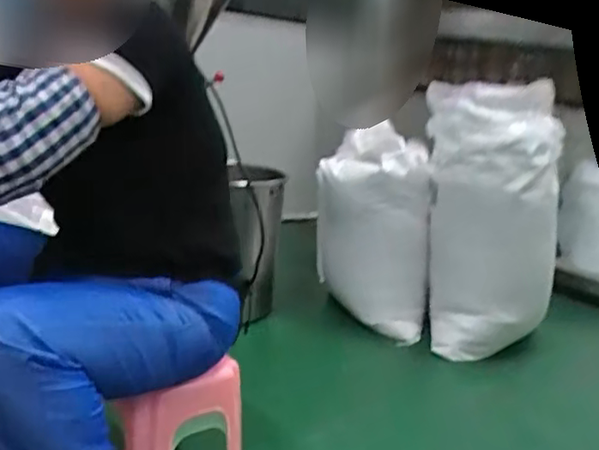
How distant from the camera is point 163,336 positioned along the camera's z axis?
0.833 meters

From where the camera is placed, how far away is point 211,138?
2.978ft

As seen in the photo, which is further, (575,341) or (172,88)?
(575,341)

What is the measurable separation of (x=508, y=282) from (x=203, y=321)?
0.901 m

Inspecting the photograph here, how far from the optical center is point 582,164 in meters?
2.091

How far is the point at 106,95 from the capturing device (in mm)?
697

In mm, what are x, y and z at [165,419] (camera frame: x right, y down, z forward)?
(-199, 289, 945)

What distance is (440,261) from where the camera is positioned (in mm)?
1585

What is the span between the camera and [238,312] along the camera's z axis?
40.12 inches

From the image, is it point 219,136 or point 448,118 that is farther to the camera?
point 448,118

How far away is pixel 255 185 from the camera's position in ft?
4.865

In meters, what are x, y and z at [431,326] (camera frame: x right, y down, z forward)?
(0.329, 0.254, 1.591)

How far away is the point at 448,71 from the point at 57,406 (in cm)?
167.7

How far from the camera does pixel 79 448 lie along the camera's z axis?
72.3 centimetres

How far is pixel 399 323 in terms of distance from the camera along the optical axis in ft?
5.411

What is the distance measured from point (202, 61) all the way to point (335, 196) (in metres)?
0.580

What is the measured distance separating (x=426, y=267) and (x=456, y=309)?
0.131 m

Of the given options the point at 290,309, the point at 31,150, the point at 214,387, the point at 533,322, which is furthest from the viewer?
the point at 290,309

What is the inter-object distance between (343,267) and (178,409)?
77.6 centimetres

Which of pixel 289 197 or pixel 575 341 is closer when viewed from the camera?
pixel 575 341

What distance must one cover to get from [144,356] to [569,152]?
5.606ft

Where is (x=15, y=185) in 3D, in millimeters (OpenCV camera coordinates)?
(-295, -41, 661)

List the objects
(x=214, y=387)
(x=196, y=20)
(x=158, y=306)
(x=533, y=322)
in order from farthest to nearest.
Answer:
(x=533, y=322) > (x=196, y=20) > (x=214, y=387) > (x=158, y=306)
